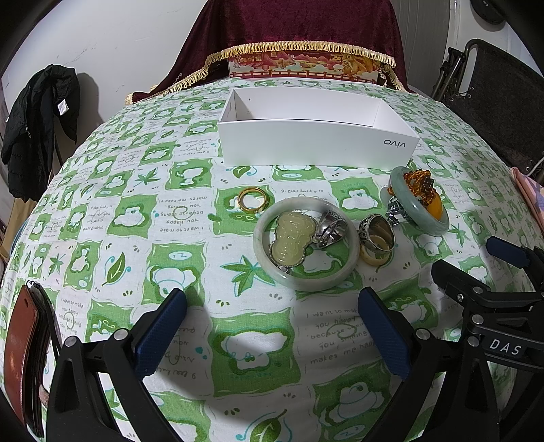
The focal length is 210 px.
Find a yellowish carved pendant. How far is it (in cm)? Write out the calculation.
Pixel: (291, 238)
Edge pixels: (275, 234), (307, 246)
Size in the image = √((307 - 275)² + (246 - 234)²) = 34 px
True size ≈ 2.2 cm
Depth = focal length · true size / size in the image = 210 · 2.2 / 34 = 13.6 cm
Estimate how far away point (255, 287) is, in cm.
11.7
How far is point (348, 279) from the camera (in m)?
0.120
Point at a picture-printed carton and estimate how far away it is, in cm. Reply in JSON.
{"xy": [302, 64], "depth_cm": 40.0}
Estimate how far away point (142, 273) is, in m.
0.118
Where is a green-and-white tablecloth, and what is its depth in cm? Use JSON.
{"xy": [251, 343], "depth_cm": 9.8}
